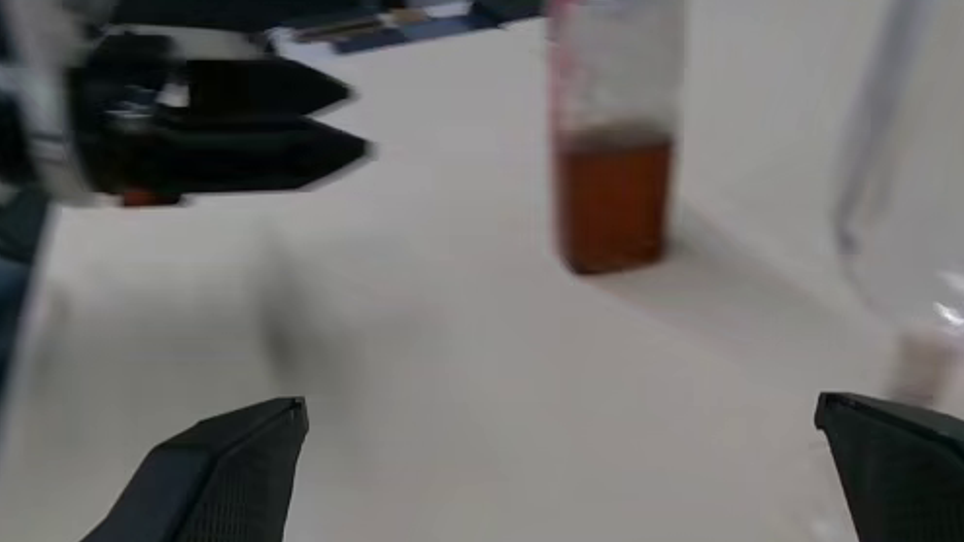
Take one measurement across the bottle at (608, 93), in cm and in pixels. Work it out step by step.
Physical size ≈ 5.6 cm
Endpoints: (549, 93), (679, 93)
Size in the image = 679 − 549 = 130 px
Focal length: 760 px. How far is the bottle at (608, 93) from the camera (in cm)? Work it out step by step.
Distance = focal length × physical size / size in the image = 760 × 5.6 / 130 = 32.7 cm
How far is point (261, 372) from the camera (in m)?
0.343
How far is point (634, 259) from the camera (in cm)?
37.5
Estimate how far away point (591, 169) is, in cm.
34.1
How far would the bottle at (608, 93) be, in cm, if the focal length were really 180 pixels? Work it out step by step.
Distance = focal length × physical size / size in the image = 180 × 5.6 / 130 = 7.8 cm
